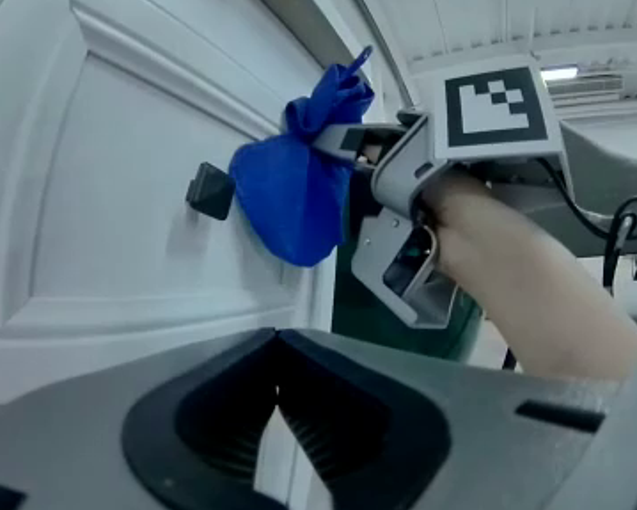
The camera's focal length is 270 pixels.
**Question:** Hey, which is nearer the camera, the knob at (208, 192) or the cloth at (298, 178)?
**Answer:** The knob

**Question:** What distance is the spot at pixel (36, 302) from the camera at? Answer in cm.
**Answer:** Roughly 7.9 centimetres

**Question:** Tell me if the spot at pixel (272, 430) is nearer to the camera than 10 centimetres. True or false?
**Answer:** False

**Question:** For this image, is the spot at pixel (463, 176) less than 11 centimetres away from the camera? True or false?
**Answer:** False

**Question:** I'd like to know how much farther the spot at pixel (231, 219) is than the spot at pixel (158, 247) from where the camera is. Answer in cm.
**Answer:** Roughly 4.8 centimetres

**Question:** distance from camera to the spot at pixel (153, 112)? Answer in cm.
**Answer:** Roughly 11.9 centimetres

